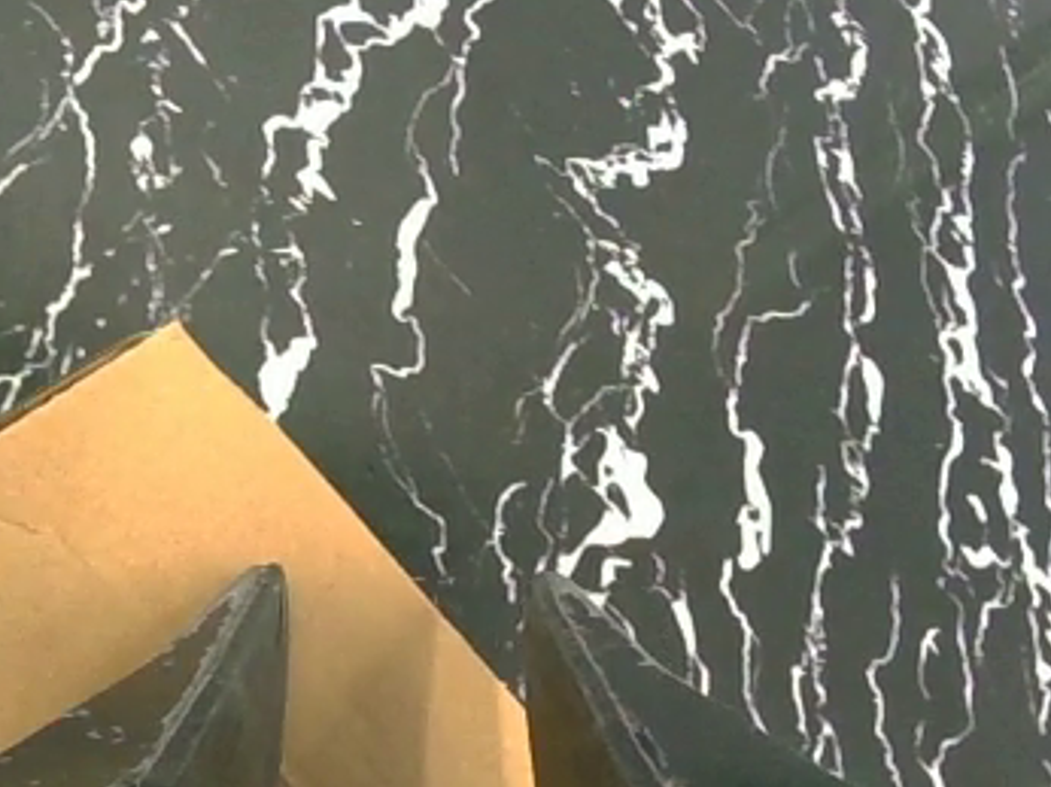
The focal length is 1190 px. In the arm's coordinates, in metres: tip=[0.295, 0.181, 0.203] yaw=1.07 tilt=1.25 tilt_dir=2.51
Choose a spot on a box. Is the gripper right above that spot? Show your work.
Box: at (101, 512)
Going straight down, the gripper lands at: (350, 633)
Error right in the picture ≈ -0.036 m
Error up in the picture ≈ 0.012 m
Picture right, in the arm's axes = (cos(yaw), sin(yaw)) = (cos(1.07), sin(1.07)) = (0.480, 0.877)
Picture up, in the arm's axes = (-sin(yaw), cos(yaw)) = (-0.877, 0.480)
Move = error right × picture right + error up × picture up = -0.036 × (0.480, 0.877) + 0.012 × (-0.877, 0.480) = (-0.028, -0.026) m
Target = tip + move = (0.295, 0.181) + (-0.028, -0.026) = (0.267, 0.155) m
Length of the move = √((-0.028)² + (-0.026)²) = 0.038 m
Lined up (within 0.02 m)? 0.038 ≥ 0.02, so no
